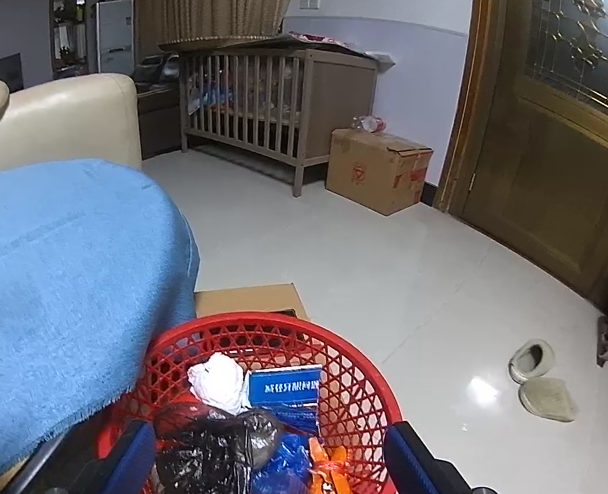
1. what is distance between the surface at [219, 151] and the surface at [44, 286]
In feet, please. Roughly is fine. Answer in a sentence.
The surface at [44, 286] lies at a distance from the surface at [219, 151] of about 8 feet.
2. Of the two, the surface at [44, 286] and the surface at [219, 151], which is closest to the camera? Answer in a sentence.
Of the surface at [44, 286] and the surface at [219, 151], the shallower in depth is the surface at [44, 286].
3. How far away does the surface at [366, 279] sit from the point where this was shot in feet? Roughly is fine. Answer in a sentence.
The estimated depth of the surface at [366, 279] from the camera is 5 feet.
